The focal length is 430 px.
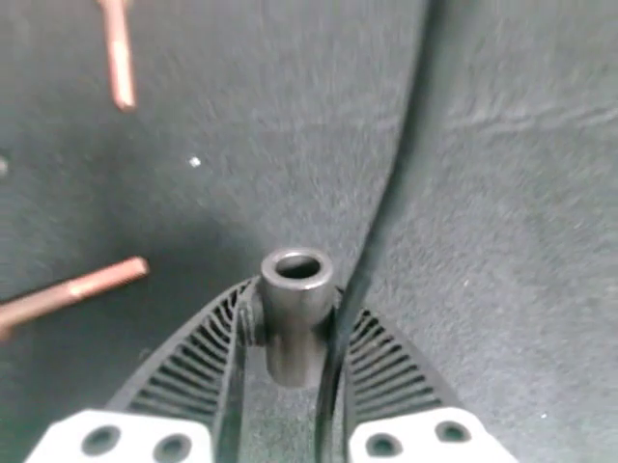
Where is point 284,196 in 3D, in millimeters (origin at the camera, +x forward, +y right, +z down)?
(206, -17, -17)

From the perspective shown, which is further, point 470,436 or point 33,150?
point 33,150

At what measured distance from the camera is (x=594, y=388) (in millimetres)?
179

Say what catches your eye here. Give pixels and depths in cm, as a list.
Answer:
- sleeve (291,352): 11.6 cm

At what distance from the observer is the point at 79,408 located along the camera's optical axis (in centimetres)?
18.5

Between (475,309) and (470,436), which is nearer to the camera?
(470,436)

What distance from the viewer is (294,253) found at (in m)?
0.11

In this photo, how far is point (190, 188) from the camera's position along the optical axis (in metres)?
0.21

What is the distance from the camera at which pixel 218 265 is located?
0.652ft

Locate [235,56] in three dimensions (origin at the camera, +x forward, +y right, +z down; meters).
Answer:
(0.225, -0.043, -0.090)

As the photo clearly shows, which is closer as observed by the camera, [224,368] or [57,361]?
[224,368]

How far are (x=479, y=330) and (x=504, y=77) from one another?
12.3 centimetres

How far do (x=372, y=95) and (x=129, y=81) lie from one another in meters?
0.12

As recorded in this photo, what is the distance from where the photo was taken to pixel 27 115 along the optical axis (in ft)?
0.73

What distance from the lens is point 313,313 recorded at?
0.357 ft

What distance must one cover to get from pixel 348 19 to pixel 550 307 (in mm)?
170

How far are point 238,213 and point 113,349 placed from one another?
0.264ft

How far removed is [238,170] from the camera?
210 mm
